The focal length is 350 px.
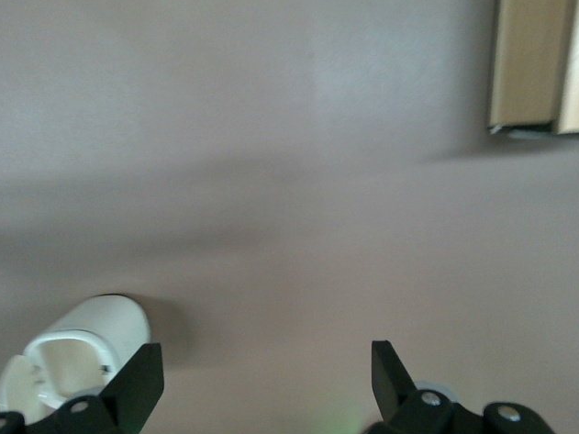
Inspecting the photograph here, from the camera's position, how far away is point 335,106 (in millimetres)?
525

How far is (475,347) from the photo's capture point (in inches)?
24.79

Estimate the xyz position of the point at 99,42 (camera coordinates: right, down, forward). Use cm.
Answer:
(-27.6, -25.3, 51.1)

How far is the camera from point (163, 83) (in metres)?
0.52

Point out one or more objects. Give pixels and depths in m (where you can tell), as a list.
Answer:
- trash can [83, 349]
- wooden box [536, 63]: 0.410 m

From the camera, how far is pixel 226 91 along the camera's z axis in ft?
1.72

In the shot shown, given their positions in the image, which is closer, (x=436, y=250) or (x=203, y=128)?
(x=203, y=128)

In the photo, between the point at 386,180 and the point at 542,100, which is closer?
the point at 542,100

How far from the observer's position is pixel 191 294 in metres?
0.62

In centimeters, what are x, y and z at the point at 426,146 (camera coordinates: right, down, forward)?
(20.9, -10.8, 53.6)

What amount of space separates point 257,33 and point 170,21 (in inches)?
4.93

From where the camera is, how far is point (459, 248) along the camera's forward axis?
1.901 ft

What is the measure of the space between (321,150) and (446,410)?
0.48 metres

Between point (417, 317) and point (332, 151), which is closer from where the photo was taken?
point (332, 151)

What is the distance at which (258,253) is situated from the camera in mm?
592

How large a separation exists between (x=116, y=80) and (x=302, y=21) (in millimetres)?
287

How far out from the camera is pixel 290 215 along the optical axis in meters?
0.57

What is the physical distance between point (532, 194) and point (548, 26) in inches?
10.21
